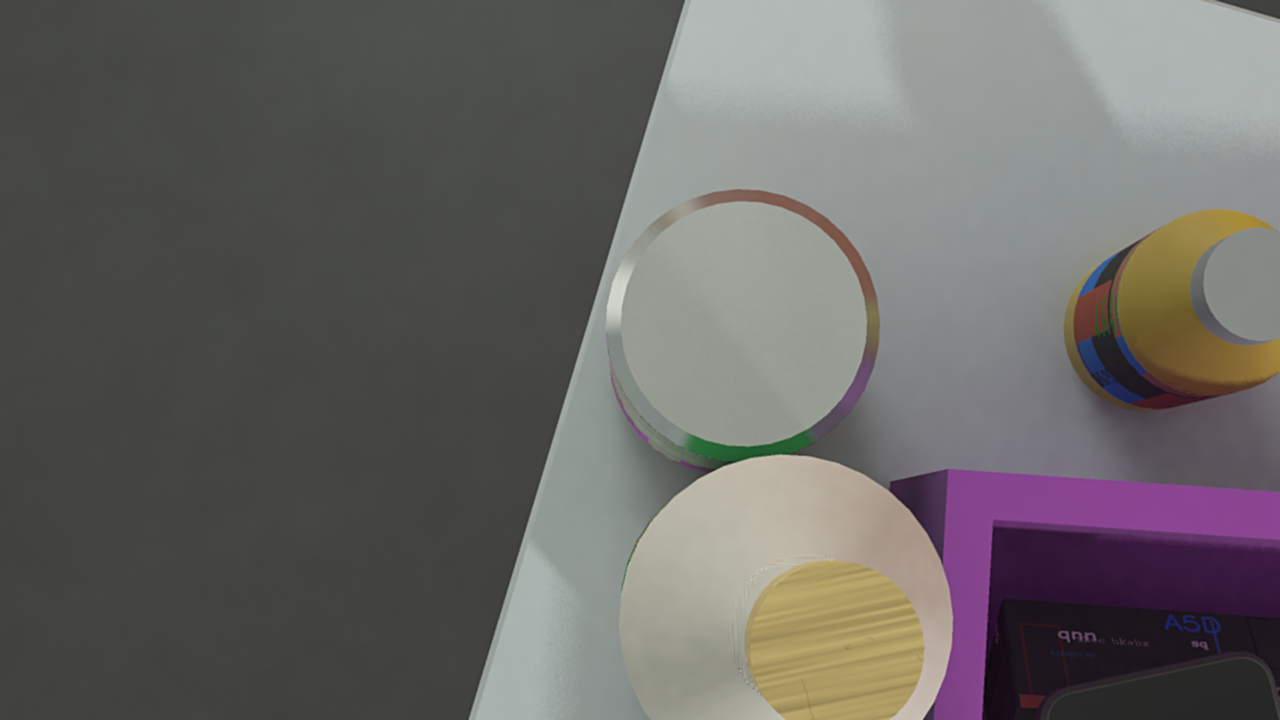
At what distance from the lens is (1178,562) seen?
2.135 feet

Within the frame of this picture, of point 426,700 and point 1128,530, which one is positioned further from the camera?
point 426,700

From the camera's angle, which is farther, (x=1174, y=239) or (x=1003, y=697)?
(x=1003, y=697)

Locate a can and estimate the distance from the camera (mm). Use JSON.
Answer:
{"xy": [740, 329], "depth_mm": 549}

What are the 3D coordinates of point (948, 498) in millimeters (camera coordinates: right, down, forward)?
(80, 36, 535)

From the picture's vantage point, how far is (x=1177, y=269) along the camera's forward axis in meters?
0.560

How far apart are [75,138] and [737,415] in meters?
0.855

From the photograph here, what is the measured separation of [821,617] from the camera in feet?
1.156

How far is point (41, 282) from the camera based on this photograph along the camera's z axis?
128.7cm

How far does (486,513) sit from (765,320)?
0.746 metres

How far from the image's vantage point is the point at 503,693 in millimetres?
649

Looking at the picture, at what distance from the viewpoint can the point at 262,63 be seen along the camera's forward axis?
4.266 ft

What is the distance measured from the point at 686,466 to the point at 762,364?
104mm

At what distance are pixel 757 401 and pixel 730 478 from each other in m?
0.087

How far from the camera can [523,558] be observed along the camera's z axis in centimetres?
65.3

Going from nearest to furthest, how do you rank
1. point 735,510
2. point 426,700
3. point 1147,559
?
point 735,510 → point 1147,559 → point 426,700

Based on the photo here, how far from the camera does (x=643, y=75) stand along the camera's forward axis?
1.301m

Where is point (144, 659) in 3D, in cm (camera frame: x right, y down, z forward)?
(-30.6, 18.5, 126.7)
